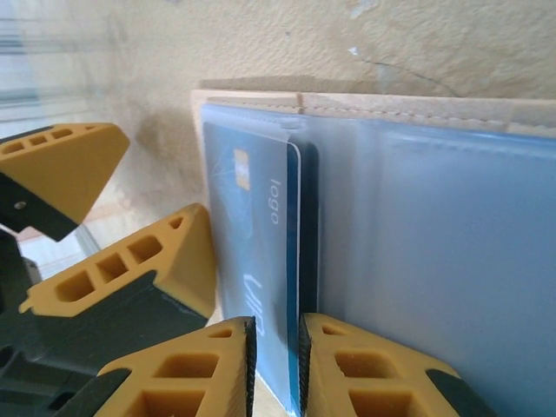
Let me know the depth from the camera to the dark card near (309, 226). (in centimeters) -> 8.8
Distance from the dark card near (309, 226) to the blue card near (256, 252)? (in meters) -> 0.026
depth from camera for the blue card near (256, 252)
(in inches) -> 4.2
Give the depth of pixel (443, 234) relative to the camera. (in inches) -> 2.4
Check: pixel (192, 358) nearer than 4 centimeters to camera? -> no
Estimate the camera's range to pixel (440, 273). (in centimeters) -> 6.4
